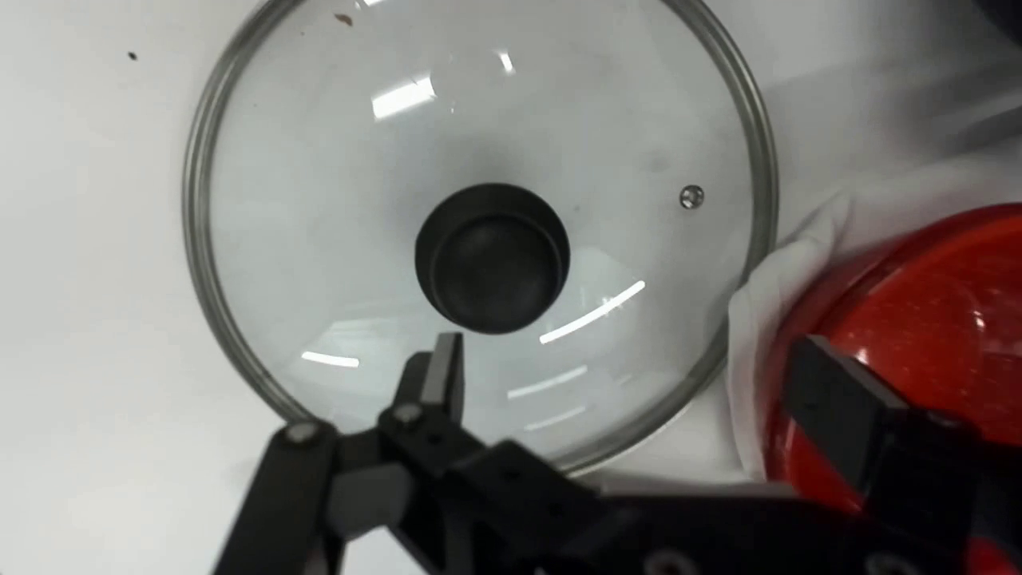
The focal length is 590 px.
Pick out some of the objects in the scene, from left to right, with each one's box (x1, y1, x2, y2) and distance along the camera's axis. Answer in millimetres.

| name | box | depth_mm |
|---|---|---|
| glass pot lid | [184, 0, 777, 471] | 254 |
| white cloth | [727, 145, 1022, 480] | 257 |
| red bowl | [756, 204, 1022, 573] | 250 |

